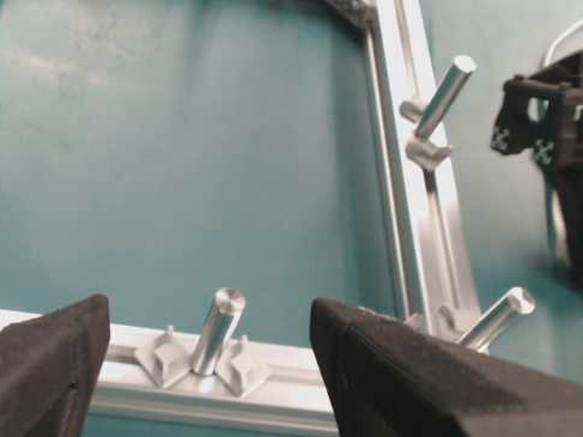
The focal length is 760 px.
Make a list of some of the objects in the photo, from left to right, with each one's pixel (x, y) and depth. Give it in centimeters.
1. silver metal clip: [166, 362]; 31.8 cm
2. silver metal rod: [228, 307]; 28.2 cm
3. silver metal clip: [240, 369]; 32.3 cm
4. silver metal rod: [462, 67]; 39.4 cm
5. silver metal rod: [517, 302]; 30.9 cm

